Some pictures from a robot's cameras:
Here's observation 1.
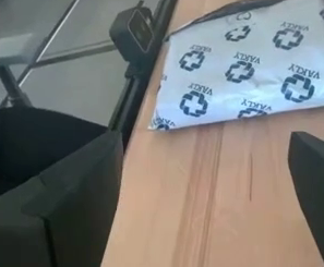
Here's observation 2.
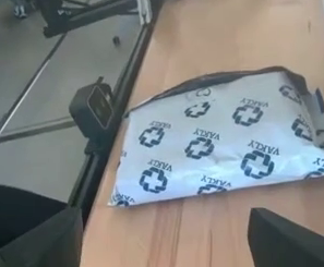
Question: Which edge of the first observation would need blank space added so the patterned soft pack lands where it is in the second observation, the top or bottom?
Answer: top

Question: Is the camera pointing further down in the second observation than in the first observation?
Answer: no

